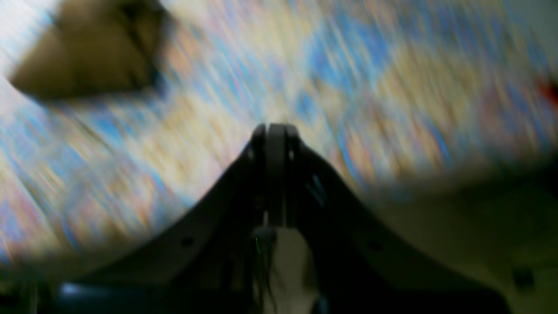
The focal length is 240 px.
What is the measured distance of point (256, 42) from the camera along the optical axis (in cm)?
29.5

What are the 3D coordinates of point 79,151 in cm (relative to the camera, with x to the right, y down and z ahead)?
(-21.3, -0.6, 25.3)

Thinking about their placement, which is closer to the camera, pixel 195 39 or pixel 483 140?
pixel 483 140

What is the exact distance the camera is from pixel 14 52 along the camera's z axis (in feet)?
1.162

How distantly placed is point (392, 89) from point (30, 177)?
383 mm

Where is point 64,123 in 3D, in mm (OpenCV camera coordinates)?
(-249, -39, 274)

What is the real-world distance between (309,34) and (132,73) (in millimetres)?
211

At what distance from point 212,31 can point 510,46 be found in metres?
0.342

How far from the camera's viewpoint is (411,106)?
0.735ft

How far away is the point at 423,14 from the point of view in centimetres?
27.9

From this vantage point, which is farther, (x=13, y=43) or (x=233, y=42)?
(x=13, y=43)

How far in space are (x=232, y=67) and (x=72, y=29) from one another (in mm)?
185

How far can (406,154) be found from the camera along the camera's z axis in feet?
0.671

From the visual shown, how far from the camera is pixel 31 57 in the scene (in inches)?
10.29

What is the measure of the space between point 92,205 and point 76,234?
28 mm

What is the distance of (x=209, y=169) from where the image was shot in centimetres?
22.3

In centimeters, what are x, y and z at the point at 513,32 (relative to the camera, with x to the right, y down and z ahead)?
(25.1, -13.3, 25.1)

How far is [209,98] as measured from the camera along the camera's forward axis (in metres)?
0.262

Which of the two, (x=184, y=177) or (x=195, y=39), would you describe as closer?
(x=184, y=177)

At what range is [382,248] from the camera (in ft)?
0.183

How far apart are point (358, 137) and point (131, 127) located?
236 millimetres

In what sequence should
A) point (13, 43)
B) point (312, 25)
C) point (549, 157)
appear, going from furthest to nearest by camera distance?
point (13, 43)
point (312, 25)
point (549, 157)

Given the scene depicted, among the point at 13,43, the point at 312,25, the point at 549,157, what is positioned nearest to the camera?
the point at 549,157
